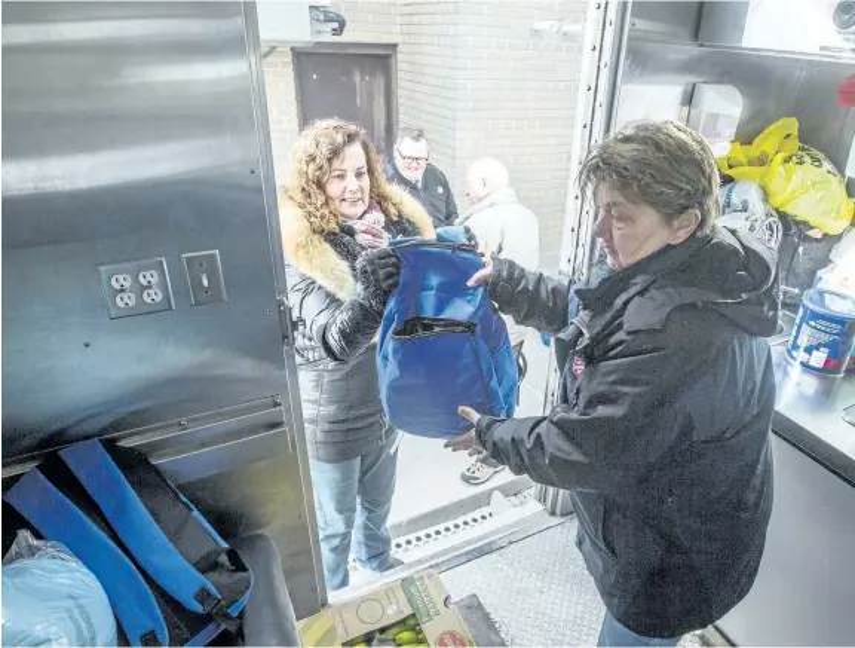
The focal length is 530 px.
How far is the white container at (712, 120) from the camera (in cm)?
173.5
